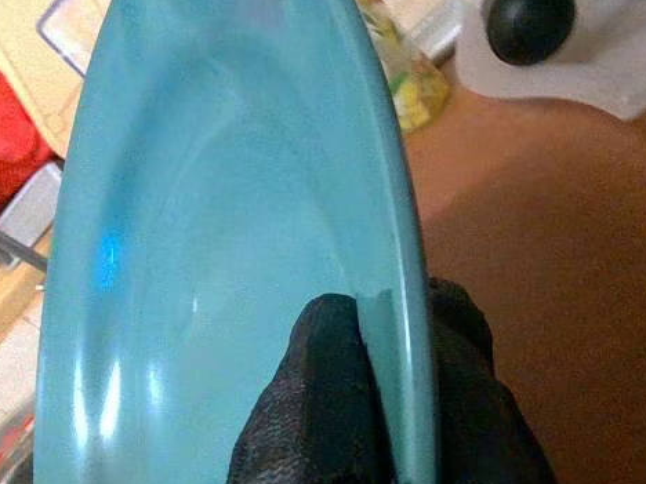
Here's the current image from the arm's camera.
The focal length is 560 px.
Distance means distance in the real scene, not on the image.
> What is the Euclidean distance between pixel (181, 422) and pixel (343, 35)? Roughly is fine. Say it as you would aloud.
one hundred forty-seven millimetres
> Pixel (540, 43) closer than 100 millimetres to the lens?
no
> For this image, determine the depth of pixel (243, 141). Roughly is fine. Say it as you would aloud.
one hundred forty-five millimetres
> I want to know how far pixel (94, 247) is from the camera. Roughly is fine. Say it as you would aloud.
two hundred twenty millimetres
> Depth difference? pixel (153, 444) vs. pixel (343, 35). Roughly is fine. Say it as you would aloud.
one hundred twenty-three millimetres
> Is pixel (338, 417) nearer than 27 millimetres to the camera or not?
no
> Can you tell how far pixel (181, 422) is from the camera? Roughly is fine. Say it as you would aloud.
one hundred eighty millimetres
